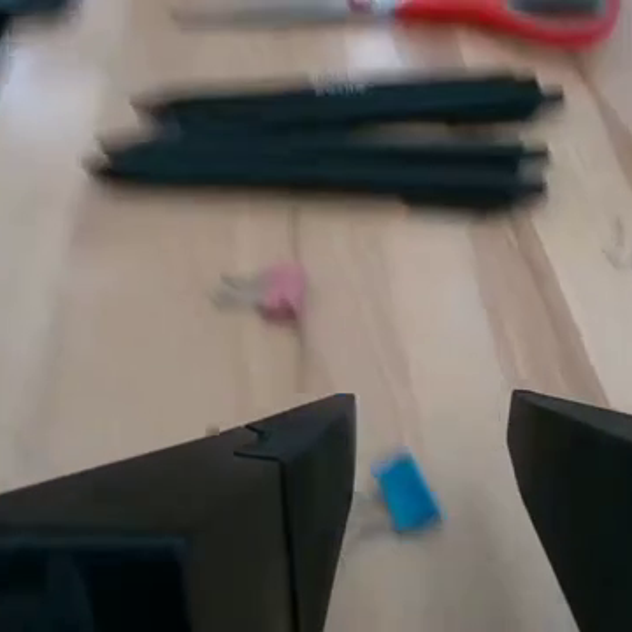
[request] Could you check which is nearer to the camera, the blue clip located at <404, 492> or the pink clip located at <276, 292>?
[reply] blue clip
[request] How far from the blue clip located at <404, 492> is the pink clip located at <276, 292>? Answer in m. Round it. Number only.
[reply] 0.06
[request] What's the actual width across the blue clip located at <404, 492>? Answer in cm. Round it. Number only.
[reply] 1
